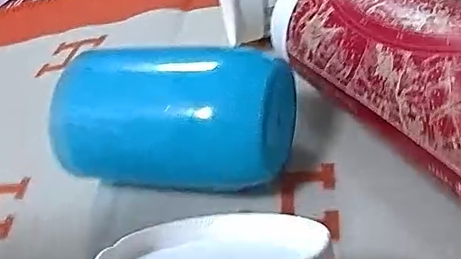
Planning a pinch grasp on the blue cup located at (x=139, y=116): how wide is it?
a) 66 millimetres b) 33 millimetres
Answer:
a
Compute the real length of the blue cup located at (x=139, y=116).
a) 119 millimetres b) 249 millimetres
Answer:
a
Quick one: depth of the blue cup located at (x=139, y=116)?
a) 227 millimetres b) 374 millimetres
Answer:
a
